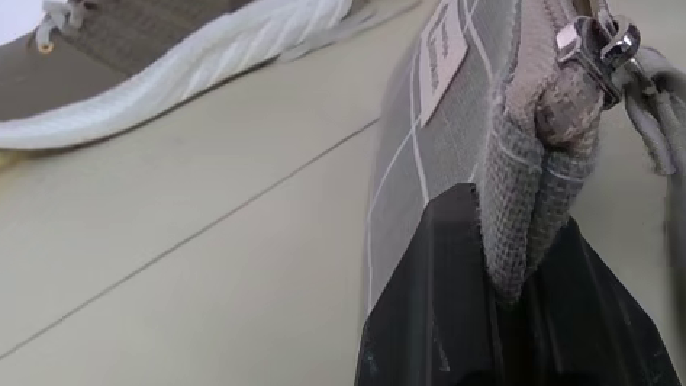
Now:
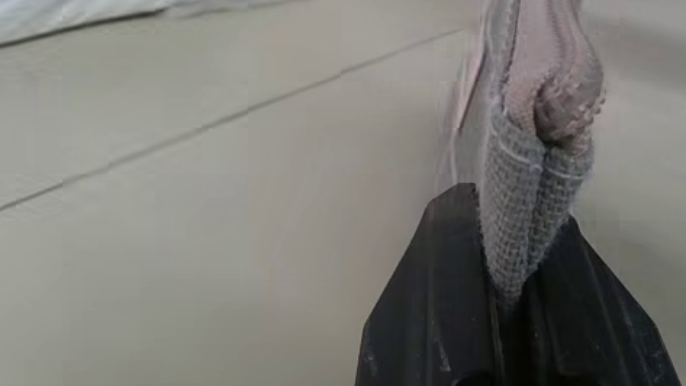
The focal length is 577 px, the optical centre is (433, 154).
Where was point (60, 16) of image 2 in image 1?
[193, 83]
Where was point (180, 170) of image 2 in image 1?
[298, 201]
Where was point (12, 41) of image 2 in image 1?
[160, 112]
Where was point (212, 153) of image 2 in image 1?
[325, 180]
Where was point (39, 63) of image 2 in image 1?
[182, 126]
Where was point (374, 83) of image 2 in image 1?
hidden
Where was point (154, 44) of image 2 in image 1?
[272, 89]
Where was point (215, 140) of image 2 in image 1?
[327, 167]
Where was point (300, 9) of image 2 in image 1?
[400, 25]
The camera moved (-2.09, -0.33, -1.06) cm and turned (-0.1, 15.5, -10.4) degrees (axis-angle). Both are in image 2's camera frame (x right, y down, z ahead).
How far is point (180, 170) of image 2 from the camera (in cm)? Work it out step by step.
Match in image 1: (298, 201)
Lens distortion: small
Corrected for the turn = (298, 201) rotated by (0.1, -15.5, 10.4) degrees = (111, 162)
Disparity in x = 111 − 180 = -69 px
Pixels from centre = 111 − 433 = -322 px
Depth = (focal length × move right − pixels from centre × move ahead) ÷ disparity = (577 × (-2.09) − (-322) × (-1.06)) ÷ (-69) = (-1205.93 − 341.32) ÷ (-69) = -1547.25 ÷ (-69) = 22.4 cm
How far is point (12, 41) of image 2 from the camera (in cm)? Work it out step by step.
Match in image 1: (160, 112)
Lens distortion: too large to triangulate
Estimated depth ≈ 30.4 cm
